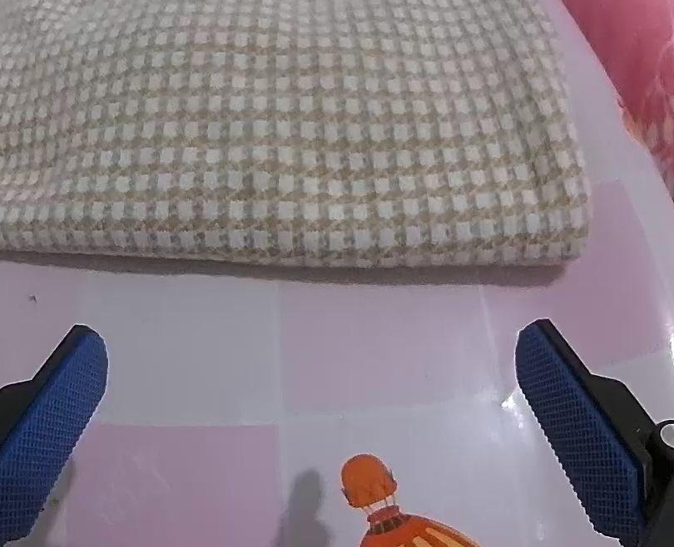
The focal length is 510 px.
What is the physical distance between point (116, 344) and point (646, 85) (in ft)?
1.108

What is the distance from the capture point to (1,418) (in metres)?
0.072

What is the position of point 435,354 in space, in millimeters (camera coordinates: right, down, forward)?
(41, 34, 209)

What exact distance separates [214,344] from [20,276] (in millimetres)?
110

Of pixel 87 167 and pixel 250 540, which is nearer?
pixel 250 540

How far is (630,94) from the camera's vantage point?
27.8 cm

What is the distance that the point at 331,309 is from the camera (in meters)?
0.219

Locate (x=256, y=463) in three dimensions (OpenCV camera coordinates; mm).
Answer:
(-30, 75, 188)

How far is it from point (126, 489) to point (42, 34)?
0.252 metres

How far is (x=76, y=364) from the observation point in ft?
0.310

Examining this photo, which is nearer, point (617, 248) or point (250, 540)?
point (250, 540)

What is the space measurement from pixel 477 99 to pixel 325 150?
0.078 m

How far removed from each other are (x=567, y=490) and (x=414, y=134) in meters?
0.168

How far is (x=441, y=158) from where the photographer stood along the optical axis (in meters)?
0.218

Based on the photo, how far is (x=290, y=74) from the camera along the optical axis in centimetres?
22.2

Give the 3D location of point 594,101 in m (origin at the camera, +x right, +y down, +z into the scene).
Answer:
(0.154, -0.096, 0.262)

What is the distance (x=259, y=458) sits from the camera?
7.44 inches

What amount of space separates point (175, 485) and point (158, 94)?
17.2 cm

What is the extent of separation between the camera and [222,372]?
0.673ft

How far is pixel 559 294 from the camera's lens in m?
0.219
